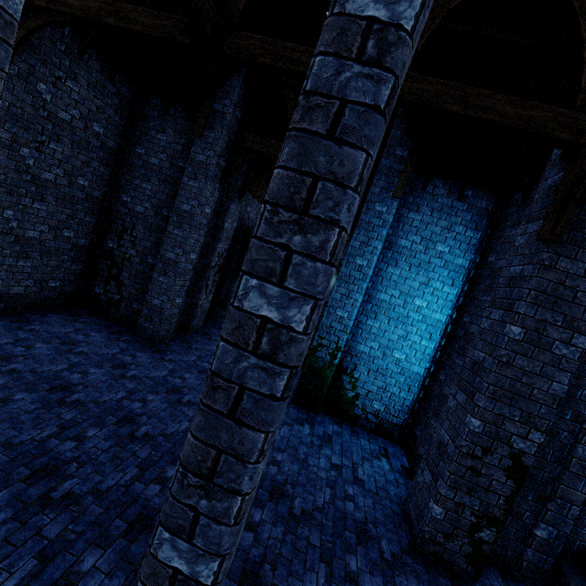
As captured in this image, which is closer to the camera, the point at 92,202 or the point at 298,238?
the point at 298,238

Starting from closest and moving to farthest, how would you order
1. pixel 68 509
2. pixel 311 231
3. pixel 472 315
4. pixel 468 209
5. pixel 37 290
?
1. pixel 311 231
2. pixel 68 509
3. pixel 472 315
4. pixel 468 209
5. pixel 37 290

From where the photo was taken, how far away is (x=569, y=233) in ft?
13.9

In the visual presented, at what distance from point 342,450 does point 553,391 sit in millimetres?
4406

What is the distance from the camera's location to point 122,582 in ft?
10.0

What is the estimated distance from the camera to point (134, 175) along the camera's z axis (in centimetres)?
921

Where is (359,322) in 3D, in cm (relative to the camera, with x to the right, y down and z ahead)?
(186, 83, 820)

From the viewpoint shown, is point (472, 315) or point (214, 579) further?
point (472, 315)

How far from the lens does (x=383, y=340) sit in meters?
8.11

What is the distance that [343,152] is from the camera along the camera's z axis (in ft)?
5.00

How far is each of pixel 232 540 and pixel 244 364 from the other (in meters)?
1.09

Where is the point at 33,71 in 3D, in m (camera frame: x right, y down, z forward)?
(-5.72, -4.87, 6.45)

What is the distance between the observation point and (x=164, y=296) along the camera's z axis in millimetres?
8859

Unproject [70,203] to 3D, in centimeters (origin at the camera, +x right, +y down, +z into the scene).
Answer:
(-629, -253, 830)

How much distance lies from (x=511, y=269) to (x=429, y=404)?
157 inches

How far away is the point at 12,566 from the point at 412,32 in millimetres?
5424

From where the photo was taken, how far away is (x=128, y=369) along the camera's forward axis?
7.09 metres

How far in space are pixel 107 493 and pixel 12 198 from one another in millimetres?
7102

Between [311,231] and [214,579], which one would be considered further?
[214,579]

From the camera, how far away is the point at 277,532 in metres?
4.25

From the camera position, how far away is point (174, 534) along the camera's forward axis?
1.76m

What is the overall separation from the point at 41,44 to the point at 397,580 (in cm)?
1204

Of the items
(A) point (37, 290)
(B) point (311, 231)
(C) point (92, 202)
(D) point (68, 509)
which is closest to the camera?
(B) point (311, 231)
